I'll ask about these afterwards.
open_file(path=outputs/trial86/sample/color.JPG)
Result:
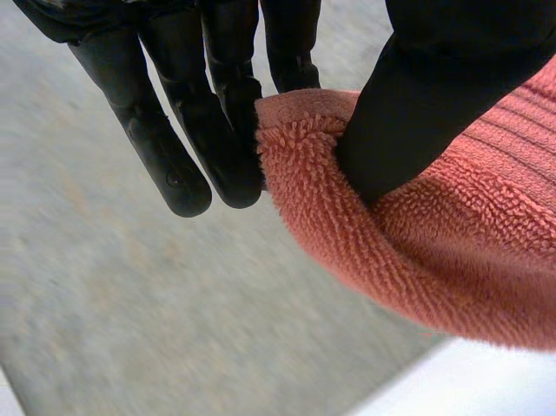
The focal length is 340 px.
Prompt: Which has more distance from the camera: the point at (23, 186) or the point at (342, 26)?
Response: Of the point at (342, 26) and the point at (23, 186), the camera is farther from the point at (342, 26).

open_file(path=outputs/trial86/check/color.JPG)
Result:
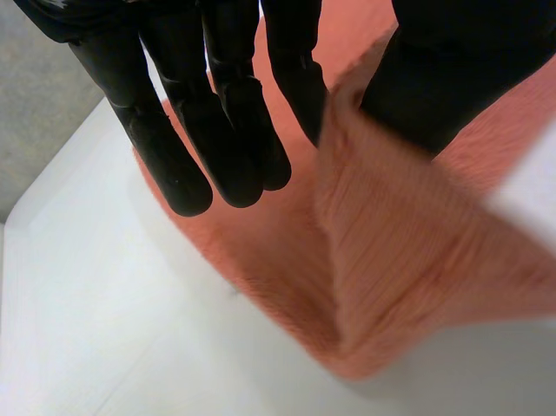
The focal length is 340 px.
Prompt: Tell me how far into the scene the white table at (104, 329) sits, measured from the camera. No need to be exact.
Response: The white table at (104, 329) has a depth from the camera of 30 cm.

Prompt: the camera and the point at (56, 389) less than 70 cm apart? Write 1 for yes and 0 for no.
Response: 1

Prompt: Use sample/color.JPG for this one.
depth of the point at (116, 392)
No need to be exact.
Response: The depth of the point at (116, 392) is 57 cm.

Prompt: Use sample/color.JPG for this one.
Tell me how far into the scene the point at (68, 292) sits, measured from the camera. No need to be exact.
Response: The camera sees the point at (68, 292) at a depth of 58 cm.

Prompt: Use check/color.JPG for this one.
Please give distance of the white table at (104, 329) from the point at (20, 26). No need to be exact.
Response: Going straight from the white table at (104, 329) to the point at (20, 26) covers 52 cm.

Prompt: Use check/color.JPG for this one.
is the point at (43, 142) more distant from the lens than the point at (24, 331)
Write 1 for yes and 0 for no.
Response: 1

